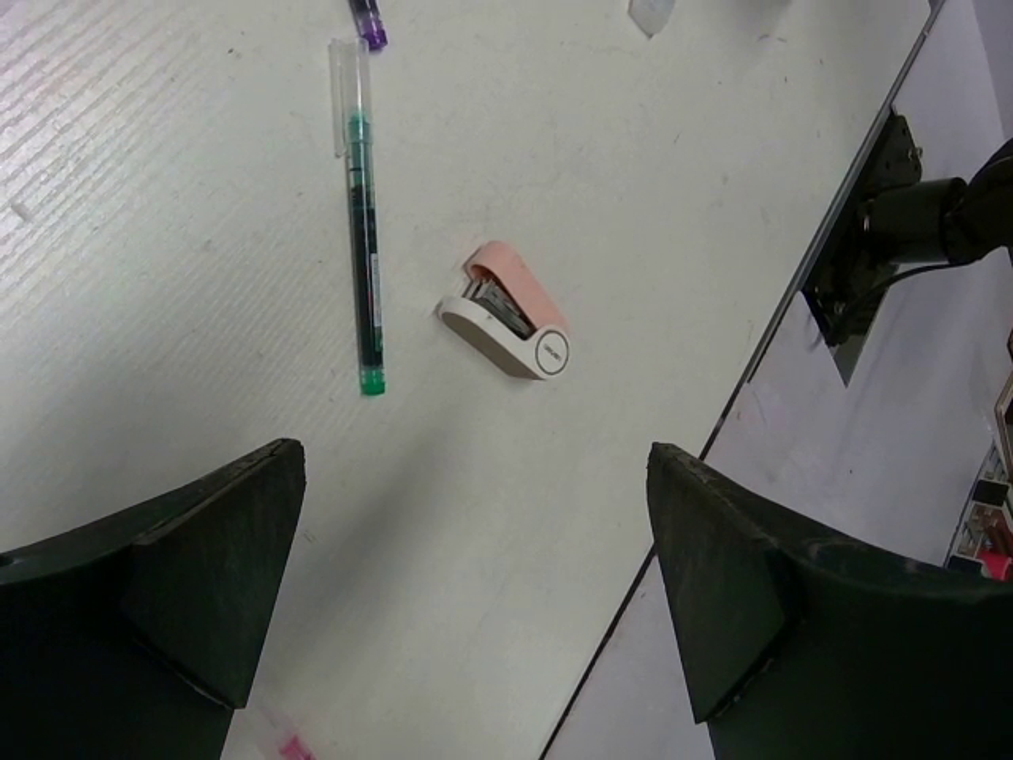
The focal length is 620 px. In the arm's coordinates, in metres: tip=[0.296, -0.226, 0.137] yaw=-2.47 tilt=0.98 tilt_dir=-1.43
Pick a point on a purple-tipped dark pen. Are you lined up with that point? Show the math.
Purple-tipped dark pen: pixel (364, 24)
Spot straight below the gripper: (297, 406)
Offset right in the picture: about 0.027 m
Offset up in the picture: about 0.152 m
Picture right, in the arm's axes = (cos(yaw), sin(yaw)) = (cos(-2.47), sin(-2.47)) = (-0.783, -0.622)
Picture up, in the arm's axes = (-sin(yaw), cos(yaw)) = (0.622, -0.783)
Move = offset right * picture right + offset up * picture up = 0.027 * (-0.783, -0.622) + 0.152 * (0.622, -0.783) = (0.073, -0.136) m
Target = tip + move = (0.296, -0.226) + (0.073, -0.136) = (0.369, -0.362) m
Distance to move = sqrt(0.073^2 + (-0.136)^2) = 0.154 m
Lined up (within 0.02 m)? 0.154 >= 0.02, so no
